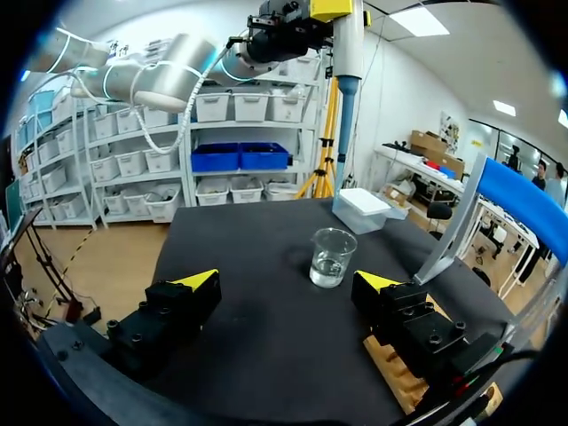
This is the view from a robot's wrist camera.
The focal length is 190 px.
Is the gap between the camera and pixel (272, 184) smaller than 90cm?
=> no
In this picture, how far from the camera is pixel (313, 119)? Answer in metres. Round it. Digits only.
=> 1.95
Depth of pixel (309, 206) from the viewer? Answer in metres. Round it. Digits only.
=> 0.55
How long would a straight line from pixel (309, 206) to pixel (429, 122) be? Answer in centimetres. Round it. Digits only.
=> 382
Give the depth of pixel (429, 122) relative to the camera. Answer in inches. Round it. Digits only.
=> 103
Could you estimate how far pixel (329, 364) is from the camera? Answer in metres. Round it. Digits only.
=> 0.17
